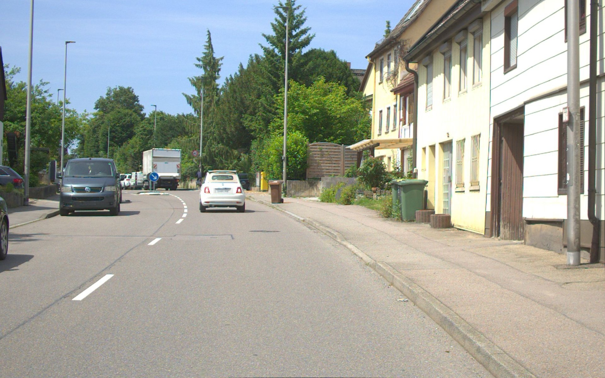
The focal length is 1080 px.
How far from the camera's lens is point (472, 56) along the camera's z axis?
24961mm

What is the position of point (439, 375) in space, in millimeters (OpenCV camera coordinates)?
(1038, 1411, 8069)

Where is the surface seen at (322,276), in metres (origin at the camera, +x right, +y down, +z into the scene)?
(0.31, 1.29, 15.37)

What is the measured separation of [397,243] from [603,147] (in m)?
6.62

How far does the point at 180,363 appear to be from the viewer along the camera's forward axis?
27.8 ft

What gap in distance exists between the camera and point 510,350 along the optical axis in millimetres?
8390

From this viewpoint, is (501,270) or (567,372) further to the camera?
(501,270)

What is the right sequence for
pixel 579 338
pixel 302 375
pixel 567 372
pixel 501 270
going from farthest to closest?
pixel 501 270
pixel 579 338
pixel 302 375
pixel 567 372

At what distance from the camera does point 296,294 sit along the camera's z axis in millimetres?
13151

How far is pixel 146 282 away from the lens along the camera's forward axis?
14397 millimetres

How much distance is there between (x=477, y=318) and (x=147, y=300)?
4.09 metres

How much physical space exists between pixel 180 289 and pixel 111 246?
7.38 metres

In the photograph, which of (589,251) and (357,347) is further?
(589,251)

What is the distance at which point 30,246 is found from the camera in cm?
2032

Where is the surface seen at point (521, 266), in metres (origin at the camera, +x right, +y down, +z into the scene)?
(3.08, 1.13, 15.07)

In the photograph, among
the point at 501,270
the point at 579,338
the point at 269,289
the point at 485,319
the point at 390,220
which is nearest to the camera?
the point at 579,338

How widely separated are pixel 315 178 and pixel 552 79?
39.8 metres

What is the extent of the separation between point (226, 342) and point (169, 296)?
347cm

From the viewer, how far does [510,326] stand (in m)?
9.64

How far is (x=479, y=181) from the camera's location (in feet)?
77.5

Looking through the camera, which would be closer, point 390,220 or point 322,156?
point 390,220

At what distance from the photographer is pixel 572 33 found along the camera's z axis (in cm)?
1663

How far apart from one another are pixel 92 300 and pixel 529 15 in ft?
34.4
